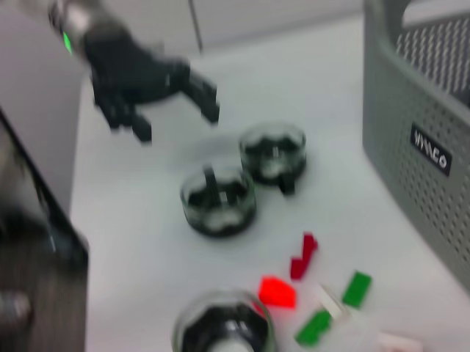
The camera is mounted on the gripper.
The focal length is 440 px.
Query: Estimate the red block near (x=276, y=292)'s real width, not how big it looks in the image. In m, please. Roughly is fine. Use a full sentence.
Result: The red block near (x=276, y=292) measures 0.03 m across.
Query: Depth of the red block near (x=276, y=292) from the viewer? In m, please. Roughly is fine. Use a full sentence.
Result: The depth of the red block near (x=276, y=292) is 0.40 m.
